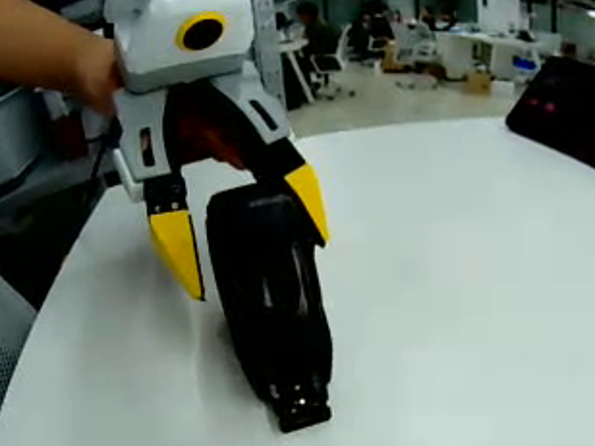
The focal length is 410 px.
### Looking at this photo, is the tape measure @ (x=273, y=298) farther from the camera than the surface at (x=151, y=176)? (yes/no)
No.

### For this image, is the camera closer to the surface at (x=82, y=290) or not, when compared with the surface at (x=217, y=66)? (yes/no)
No.

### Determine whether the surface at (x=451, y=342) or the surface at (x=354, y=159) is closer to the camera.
surface at (x=451, y=342)

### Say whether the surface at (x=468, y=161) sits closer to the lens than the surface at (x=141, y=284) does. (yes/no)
No.

